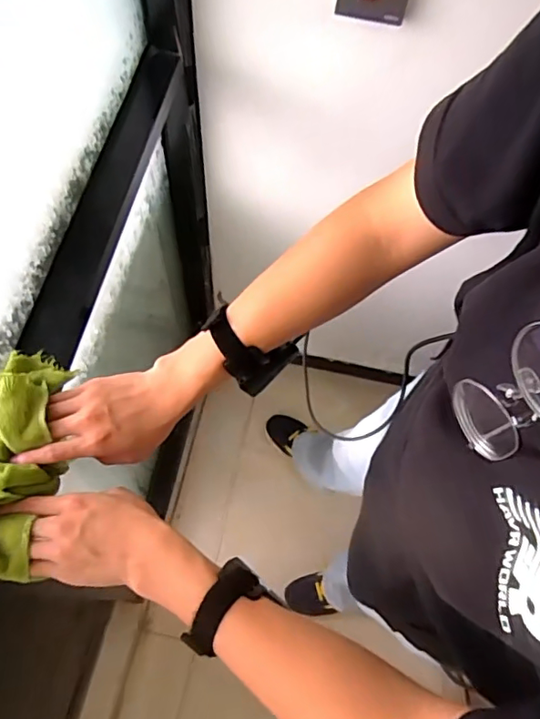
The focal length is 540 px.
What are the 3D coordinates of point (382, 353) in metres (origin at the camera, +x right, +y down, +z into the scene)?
(0.292, -0.014, 1.431)

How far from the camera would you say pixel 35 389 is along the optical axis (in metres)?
0.522

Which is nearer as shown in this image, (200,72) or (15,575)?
(15,575)

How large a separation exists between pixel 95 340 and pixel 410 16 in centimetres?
58.0

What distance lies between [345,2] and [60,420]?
0.595m

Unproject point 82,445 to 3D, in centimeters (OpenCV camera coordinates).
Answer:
(-17.4, 8.0, 49.3)

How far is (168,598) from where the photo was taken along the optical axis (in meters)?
0.417

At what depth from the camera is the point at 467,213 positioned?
34.0cm

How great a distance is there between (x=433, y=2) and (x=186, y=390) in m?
0.565

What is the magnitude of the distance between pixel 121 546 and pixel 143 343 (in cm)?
107.0

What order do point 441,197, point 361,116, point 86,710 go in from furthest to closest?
1. point 86,710
2. point 361,116
3. point 441,197

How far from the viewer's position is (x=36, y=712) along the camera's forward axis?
112.8 cm

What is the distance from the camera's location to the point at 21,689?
112.4cm

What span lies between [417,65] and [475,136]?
50.3 centimetres

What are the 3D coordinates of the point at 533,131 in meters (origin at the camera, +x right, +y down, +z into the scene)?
(0.134, -0.116, 0.283)

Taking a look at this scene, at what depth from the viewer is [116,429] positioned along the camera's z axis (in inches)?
19.59

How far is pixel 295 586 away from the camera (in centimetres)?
130.1

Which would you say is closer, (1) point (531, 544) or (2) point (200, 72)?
(1) point (531, 544)

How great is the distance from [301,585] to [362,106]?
3.443 ft

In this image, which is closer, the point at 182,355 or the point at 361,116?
the point at 182,355

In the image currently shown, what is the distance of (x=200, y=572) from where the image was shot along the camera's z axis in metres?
0.425

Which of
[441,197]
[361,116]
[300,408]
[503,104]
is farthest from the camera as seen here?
[300,408]

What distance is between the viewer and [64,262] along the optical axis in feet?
2.220
